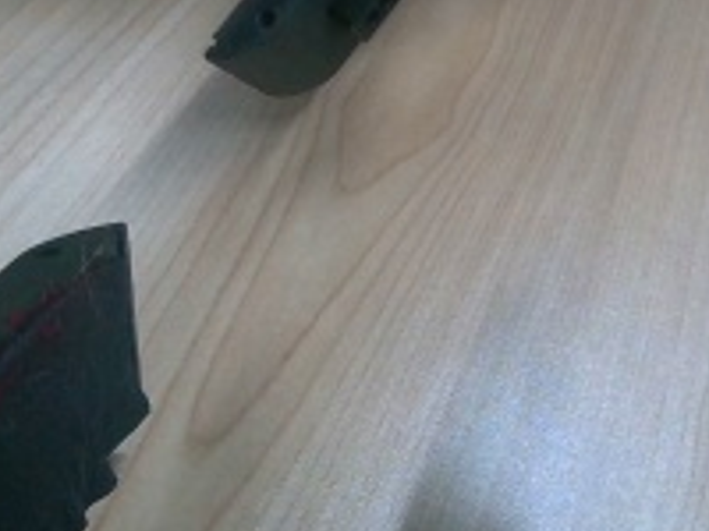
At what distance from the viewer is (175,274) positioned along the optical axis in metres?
0.14

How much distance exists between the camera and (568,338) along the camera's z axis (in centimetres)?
14.7

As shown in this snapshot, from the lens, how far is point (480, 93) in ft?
0.58

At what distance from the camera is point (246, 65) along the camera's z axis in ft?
0.41

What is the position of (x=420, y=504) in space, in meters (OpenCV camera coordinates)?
(0.011, 0.038, 0.124)

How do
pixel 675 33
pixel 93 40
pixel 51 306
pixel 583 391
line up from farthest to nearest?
pixel 675 33 > pixel 93 40 > pixel 583 391 > pixel 51 306

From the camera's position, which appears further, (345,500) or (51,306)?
(345,500)

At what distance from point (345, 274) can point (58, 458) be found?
8.0 cm

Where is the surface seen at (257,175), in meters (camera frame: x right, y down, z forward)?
(-0.019, -0.018, 0.153)

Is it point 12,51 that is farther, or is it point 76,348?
point 12,51

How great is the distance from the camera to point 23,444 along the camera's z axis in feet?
0.21

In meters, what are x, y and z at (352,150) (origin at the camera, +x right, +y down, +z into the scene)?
(0.000, -0.024, 0.161)

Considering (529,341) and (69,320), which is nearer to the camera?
(69,320)

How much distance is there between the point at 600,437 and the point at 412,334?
3.8 cm

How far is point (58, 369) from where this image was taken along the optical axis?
71mm

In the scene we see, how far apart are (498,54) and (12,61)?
0.11 meters

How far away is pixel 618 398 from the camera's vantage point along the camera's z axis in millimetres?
142

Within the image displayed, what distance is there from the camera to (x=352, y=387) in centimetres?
13.3

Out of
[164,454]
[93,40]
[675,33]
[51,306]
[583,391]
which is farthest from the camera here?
[675,33]

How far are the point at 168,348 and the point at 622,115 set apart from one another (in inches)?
4.74

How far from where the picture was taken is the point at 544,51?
0.19 meters

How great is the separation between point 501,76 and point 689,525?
106mm

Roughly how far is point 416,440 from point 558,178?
71 mm
